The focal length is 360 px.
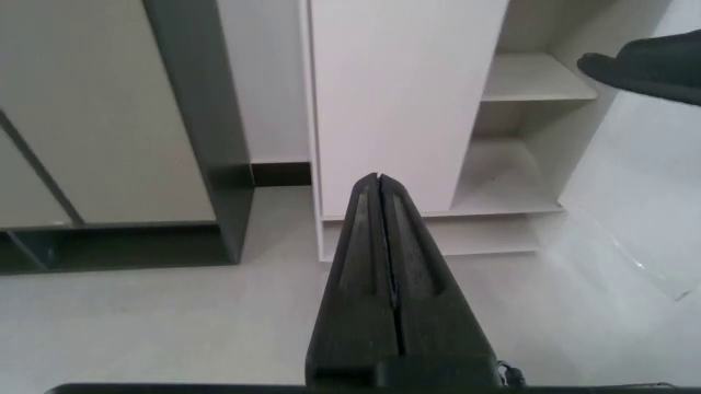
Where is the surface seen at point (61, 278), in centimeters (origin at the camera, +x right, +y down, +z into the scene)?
(-52.8, 14.1, 65.0)

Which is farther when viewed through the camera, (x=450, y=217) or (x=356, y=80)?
(x=450, y=217)

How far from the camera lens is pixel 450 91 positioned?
1.507 feet

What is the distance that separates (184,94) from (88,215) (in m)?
0.279

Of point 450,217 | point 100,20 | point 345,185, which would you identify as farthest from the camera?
point 450,217

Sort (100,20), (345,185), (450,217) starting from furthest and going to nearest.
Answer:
(450,217) → (345,185) → (100,20)

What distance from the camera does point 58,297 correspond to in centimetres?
62.4

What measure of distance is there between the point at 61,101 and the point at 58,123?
0.036m

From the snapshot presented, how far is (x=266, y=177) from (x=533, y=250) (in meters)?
0.589

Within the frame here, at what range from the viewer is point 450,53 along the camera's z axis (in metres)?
0.425

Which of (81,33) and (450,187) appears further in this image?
(450,187)

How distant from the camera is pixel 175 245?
678 mm

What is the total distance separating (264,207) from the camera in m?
0.797

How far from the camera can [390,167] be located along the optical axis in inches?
21.23

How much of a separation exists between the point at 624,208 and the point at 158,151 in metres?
0.680

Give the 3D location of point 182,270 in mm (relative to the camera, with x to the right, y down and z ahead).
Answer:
(-313, 129, 667)

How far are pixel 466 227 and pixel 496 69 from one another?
29.8 cm

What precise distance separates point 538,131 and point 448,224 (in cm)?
24.7

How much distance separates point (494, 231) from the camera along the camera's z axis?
0.711 meters

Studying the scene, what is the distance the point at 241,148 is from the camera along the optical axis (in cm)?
73.4

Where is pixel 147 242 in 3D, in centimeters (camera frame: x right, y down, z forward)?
(-38.5, 7.7, 67.7)

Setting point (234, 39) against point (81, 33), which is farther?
point (234, 39)

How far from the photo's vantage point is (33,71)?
411 mm
